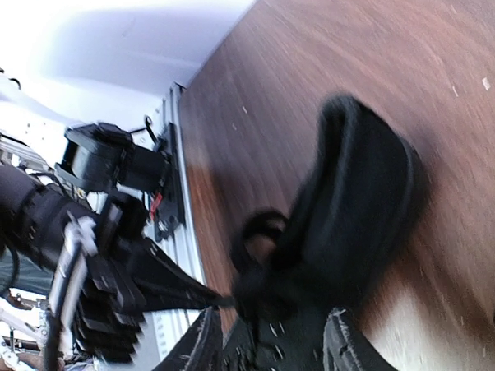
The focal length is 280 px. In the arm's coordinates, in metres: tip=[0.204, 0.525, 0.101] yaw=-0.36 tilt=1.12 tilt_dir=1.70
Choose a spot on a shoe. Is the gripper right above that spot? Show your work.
Shoe: pixel (358, 204)
Going straight down, the gripper lands at: (369, 311)
Gap right in the image ~ 0.026 m, ignoring height (the point only appears left of the landing spot because of the viewpoint)
Gap up in the image ~ 0.046 m
Image right, in the arm's axes = (cos(yaw), sin(yaw)) = (cos(-0.36), sin(-0.36)) = (0.936, -0.352)
Image up, in the arm's axes = (-sin(yaw), cos(yaw)) = (0.352, 0.936)
Move = gap right * image right + gap up * image up = 0.026 * (0.936, -0.352) + 0.046 * (0.352, 0.936) = (0.041, 0.034) m
New position = tip + move = (0.204, 0.525) + (0.041, 0.034) = (0.245, 0.559) m
Length of the move = sqrt(0.041**2 + 0.034**2) = 0.053 m
Lined up (within 0.02 m)? 0.053 >= 0.02, so no
